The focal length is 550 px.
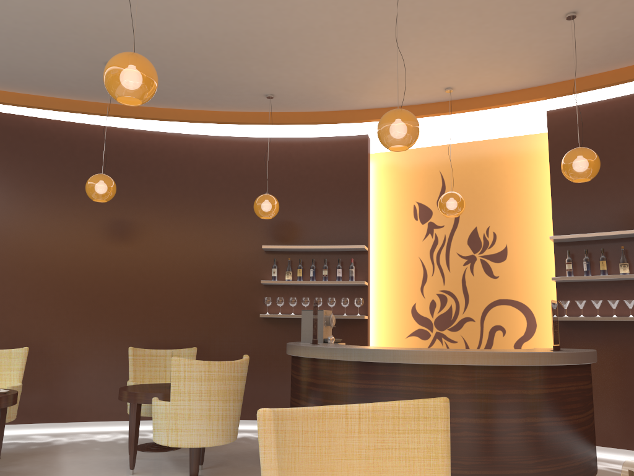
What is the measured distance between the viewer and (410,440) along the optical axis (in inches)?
74.8

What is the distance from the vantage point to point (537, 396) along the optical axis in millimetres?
4131

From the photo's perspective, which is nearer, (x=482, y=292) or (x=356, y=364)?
(x=356, y=364)

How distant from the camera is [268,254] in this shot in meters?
7.21

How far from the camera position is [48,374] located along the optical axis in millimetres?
6508

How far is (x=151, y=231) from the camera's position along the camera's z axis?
23.3 feet

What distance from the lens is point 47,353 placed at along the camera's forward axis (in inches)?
257

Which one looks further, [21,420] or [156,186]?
[156,186]

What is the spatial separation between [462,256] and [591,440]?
316 centimetres

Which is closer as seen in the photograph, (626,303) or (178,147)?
(626,303)

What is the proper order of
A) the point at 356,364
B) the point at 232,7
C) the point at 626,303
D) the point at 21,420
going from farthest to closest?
the point at 21,420 → the point at 626,303 → the point at 232,7 → the point at 356,364

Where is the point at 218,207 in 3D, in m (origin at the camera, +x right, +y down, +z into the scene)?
(-1.31, -0.40, 7.29)

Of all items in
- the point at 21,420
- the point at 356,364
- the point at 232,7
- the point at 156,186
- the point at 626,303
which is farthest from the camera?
the point at 156,186

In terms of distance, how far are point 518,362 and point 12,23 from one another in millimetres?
5326

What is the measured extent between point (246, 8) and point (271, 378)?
14.3 feet

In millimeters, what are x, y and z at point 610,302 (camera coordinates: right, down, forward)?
(3006, 662, 5618)

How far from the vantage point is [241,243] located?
285 inches

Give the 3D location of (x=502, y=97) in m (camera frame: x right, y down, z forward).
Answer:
(2.17, -1.64, 6.41)

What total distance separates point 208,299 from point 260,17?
3.61m

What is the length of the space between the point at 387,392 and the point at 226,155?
4.33 m

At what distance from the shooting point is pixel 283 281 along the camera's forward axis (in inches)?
271

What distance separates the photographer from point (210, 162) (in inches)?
290

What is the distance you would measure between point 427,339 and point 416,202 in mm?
1885
